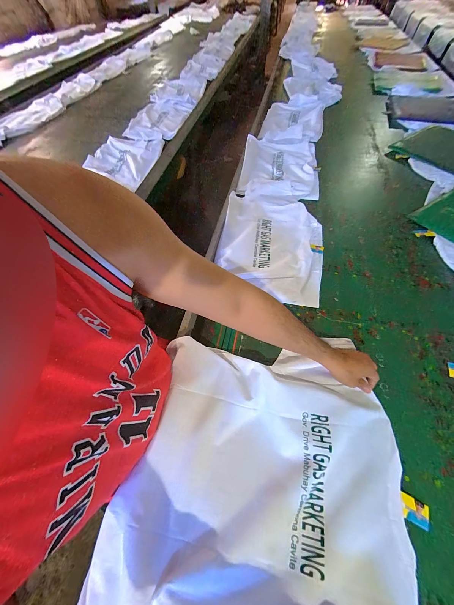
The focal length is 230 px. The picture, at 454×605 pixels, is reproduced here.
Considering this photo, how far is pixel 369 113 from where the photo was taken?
1.461 m

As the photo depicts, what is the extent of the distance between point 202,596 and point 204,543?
0.193 feet

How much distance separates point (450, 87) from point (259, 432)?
236.8cm

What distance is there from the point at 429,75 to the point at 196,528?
2.798m

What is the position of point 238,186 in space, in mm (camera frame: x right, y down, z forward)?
(51, -506, 1010)

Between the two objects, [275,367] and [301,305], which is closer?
[275,367]

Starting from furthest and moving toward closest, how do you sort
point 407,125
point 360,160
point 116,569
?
point 407,125
point 360,160
point 116,569

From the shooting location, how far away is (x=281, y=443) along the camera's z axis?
474 millimetres

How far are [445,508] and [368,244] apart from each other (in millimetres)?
711

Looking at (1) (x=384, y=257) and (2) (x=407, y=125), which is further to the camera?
(2) (x=407, y=125)

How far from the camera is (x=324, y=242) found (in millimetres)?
840

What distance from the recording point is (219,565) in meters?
0.383

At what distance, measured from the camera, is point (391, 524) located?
15.97 inches

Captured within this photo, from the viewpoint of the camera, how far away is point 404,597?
36.2cm

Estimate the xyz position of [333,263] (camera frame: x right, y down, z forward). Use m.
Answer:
(0.367, -0.135, 0.798)

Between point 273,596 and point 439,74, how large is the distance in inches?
110.93

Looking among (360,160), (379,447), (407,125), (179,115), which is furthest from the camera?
(179,115)

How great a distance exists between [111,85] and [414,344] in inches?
99.71

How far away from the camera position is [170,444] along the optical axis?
470 mm

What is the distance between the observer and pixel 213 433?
49.0cm

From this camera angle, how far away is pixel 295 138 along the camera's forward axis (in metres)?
1.202

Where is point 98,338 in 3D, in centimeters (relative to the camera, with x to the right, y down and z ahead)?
(-12.3, 3.5, 22.1)

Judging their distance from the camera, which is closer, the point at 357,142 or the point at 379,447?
the point at 379,447
